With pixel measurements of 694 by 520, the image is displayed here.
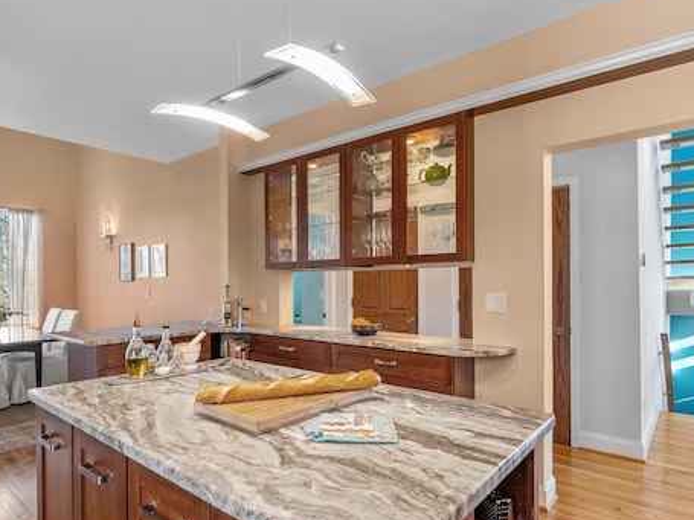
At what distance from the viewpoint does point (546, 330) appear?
8.44ft

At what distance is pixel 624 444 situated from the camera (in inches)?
129

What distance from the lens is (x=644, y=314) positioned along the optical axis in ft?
11.6

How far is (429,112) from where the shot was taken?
2.93m

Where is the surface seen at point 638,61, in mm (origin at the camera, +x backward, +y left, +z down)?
(-2247, -1371, -931)

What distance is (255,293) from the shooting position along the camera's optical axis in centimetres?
416

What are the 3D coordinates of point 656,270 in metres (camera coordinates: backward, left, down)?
(-4.75, -3.14, 0.12)

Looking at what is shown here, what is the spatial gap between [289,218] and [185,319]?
1.98 meters

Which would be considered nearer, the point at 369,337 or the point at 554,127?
the point at 554,127

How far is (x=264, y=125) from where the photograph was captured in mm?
4016

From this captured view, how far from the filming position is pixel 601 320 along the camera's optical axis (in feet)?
11.4

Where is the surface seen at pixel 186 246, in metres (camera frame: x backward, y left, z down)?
(-5.02, 1.80, -0.15)

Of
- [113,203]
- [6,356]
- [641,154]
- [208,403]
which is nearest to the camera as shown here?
[208,403]

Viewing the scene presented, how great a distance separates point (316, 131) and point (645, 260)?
111 inches

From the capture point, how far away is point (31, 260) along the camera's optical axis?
21.6 ft

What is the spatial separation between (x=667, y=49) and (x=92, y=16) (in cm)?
276

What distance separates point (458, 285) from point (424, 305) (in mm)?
444

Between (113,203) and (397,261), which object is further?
(113,203)

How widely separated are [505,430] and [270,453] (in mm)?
613

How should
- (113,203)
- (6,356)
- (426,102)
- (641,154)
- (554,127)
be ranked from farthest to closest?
(113,203) > (6,356) > (641,154) > (426,102) > (554,127)

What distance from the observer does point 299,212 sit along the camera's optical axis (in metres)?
3.65

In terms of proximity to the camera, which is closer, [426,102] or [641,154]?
[426,102]

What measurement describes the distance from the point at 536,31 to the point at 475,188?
0.89 metres
